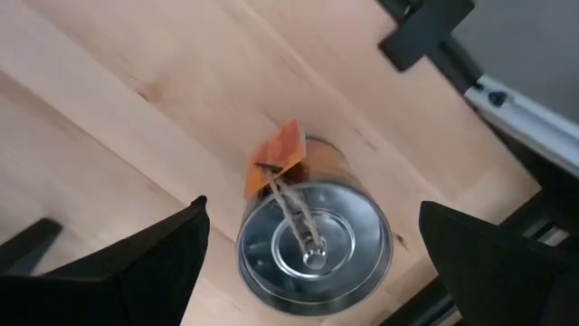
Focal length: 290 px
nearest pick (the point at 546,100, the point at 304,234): The point at 304,234
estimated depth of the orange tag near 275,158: 14cm
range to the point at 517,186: 24cm
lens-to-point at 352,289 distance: 15cm
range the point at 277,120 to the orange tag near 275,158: 7cm
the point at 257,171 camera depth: 15cm
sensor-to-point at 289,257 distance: 14cm
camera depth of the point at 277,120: 21cm
